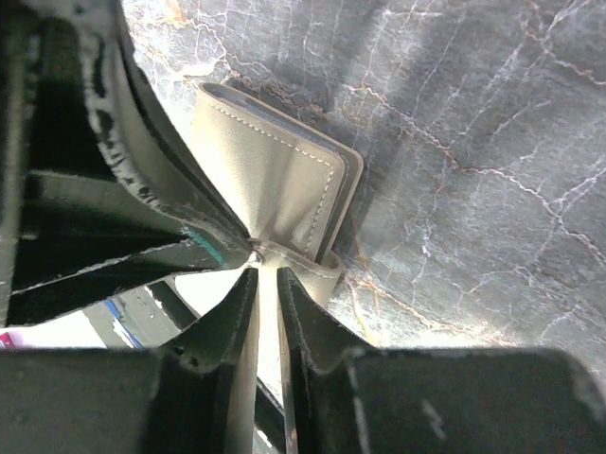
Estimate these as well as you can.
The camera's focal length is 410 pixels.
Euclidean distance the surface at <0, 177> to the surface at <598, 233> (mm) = 134
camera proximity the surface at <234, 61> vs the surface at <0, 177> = surface at <0, 177>
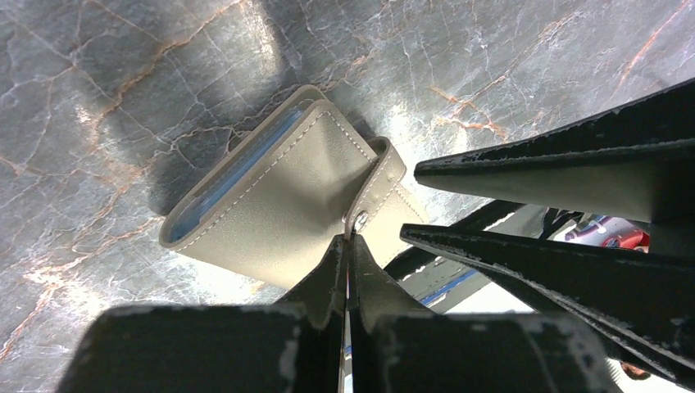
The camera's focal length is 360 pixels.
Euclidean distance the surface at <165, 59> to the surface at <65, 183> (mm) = 48
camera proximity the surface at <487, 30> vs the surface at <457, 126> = surface at <487, 30>
